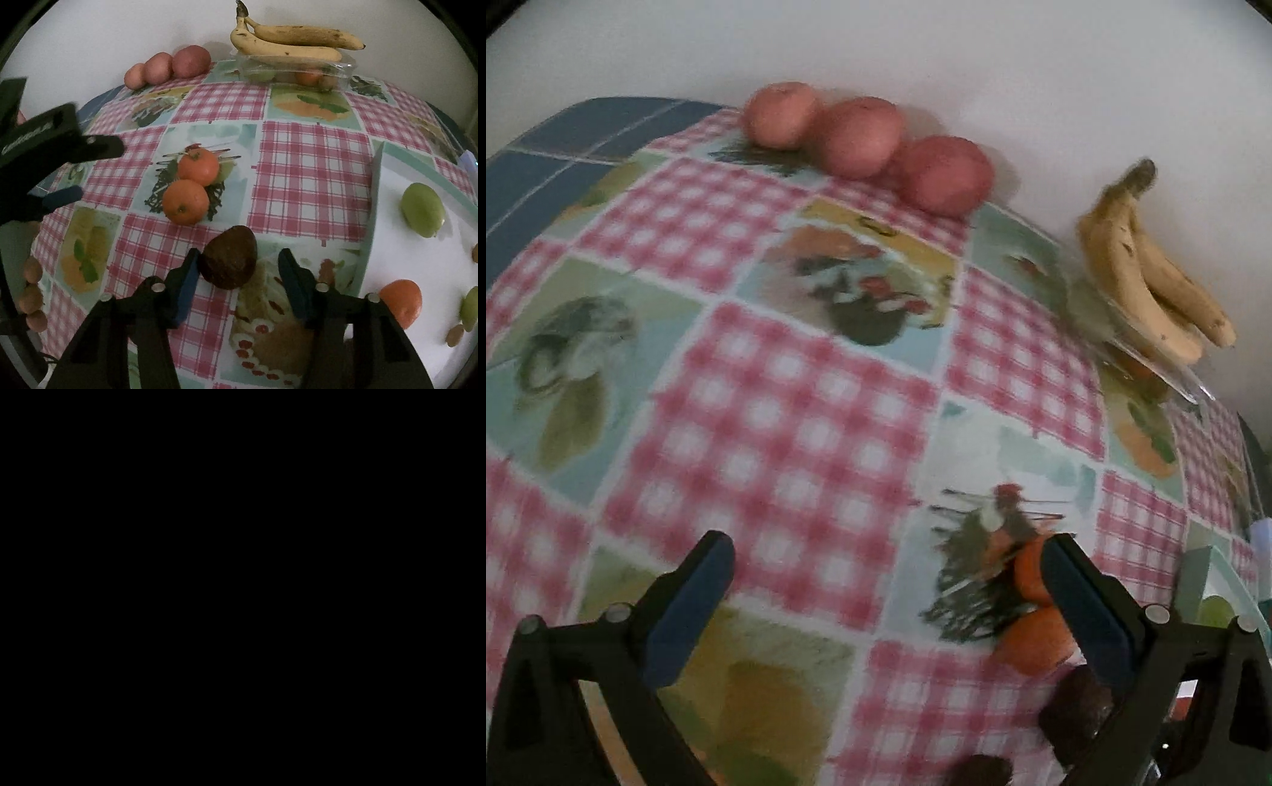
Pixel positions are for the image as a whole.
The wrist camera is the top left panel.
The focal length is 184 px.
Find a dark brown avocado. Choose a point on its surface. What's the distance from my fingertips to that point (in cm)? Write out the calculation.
Where the fingertips would meet: pixel (239, 255), depth ≈ 12.9 cm
Dark brown avocado: pixel (230, 259), depth ≈ 10.6 cm
Ahead = object depth − fingertip depth = 10.6 − 12.9 = -2.3 cm
Right of the fingertips ≈ -0.6 cm
Down from the fingertips ≈ -0.5 cm
Straight-line distance = √(ahead² + right² + down²) = √((-2.3)² + (-0.6)² + (-0.5)²) = 2.4 cm
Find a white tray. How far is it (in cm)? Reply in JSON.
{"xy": [388, 168], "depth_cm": 13.9}
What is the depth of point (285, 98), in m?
0.21
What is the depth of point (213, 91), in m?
0.24
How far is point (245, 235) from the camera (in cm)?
12.0
